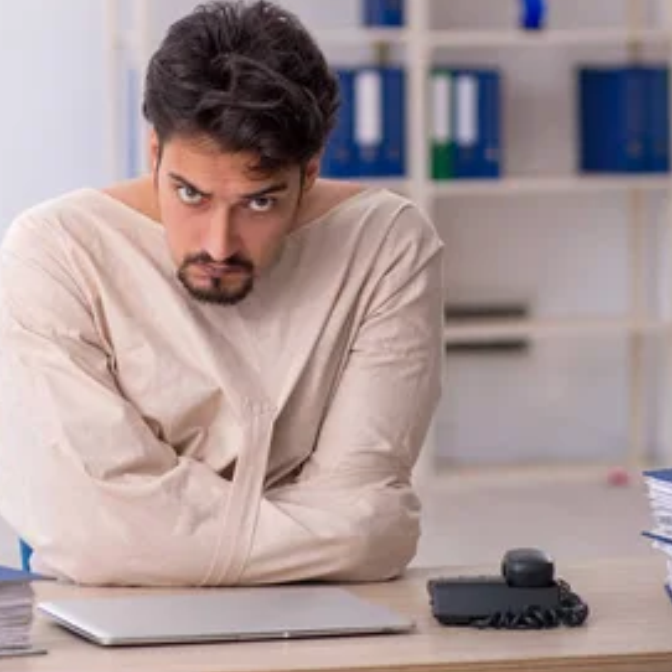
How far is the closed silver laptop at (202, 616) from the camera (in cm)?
194.5
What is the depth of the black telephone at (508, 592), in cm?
196.3
